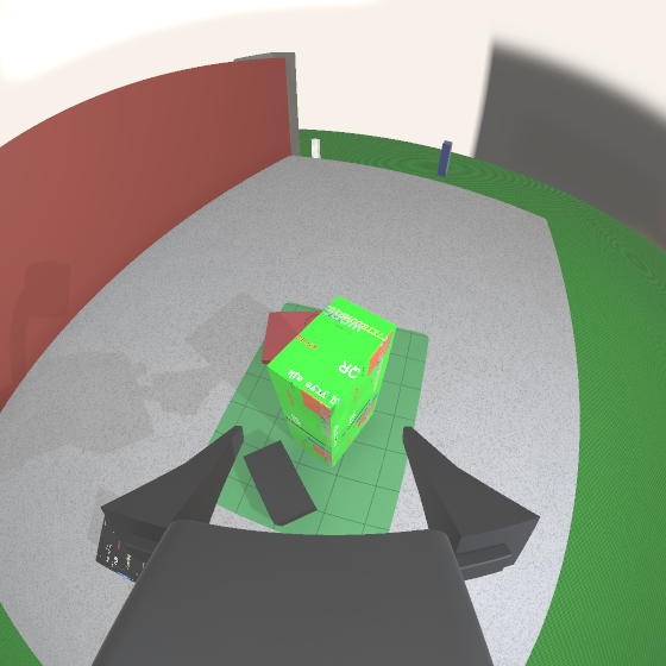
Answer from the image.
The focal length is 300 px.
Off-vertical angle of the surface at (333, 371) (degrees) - 90°
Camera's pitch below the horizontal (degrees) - 51°
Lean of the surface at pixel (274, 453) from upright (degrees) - 90°
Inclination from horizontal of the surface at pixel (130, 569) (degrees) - 0°
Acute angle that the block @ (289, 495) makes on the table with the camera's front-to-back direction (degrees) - 28°
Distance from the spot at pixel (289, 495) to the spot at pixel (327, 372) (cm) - 16 cm
